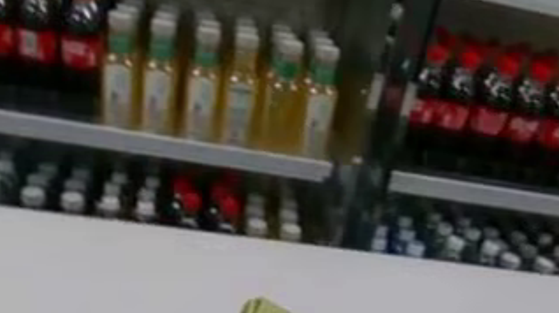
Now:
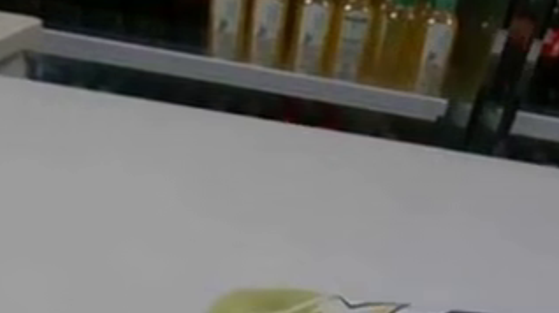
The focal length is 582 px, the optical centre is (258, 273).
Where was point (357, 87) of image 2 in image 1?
[247, 152]
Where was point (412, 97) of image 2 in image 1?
[298, 160]
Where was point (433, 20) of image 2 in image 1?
[314, 90]
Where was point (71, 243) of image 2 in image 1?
out of view
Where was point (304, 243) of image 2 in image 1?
out of view
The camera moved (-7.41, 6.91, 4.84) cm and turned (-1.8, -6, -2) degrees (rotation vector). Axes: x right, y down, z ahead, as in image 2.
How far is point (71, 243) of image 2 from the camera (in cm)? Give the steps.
Match in image 1: out of view, so can't triangulate
Depth by eye ≈ 31.5 cm
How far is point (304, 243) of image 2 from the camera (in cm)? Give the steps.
Match in image 1: out of view, so can't triangulate
Depth by eye ≈ 35.7 cm
